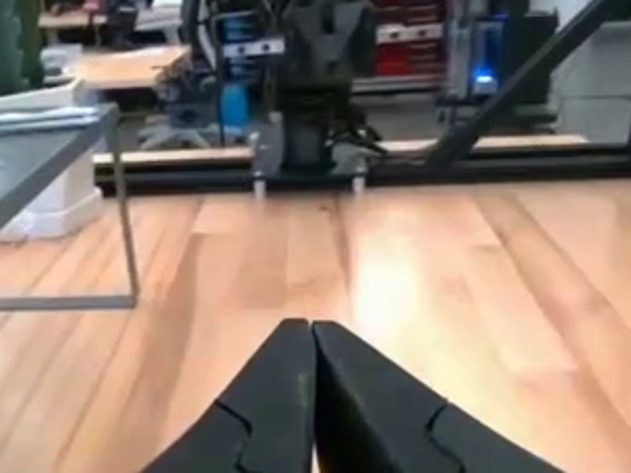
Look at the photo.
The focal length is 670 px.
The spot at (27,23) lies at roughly 23.6 in from the camera.
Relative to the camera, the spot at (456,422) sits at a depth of 2.8 in.
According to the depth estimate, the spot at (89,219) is 26.2 in from the camera.
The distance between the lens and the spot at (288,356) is 3.5 in.
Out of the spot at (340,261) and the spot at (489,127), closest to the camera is the spot at (340,261).
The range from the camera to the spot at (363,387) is 3.2 in.
